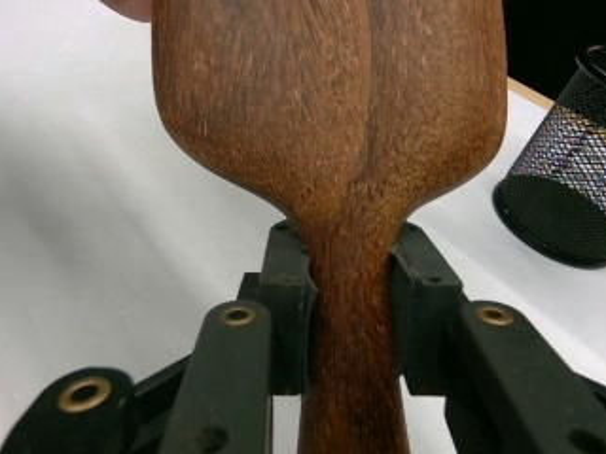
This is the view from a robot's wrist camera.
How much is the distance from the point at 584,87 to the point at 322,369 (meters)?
0.211m.
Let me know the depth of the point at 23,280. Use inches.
6.6in.
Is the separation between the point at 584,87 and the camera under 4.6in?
No.
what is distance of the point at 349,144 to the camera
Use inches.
3.2in.
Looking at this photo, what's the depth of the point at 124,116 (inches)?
10.1in.
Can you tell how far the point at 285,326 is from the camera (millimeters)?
73mm.
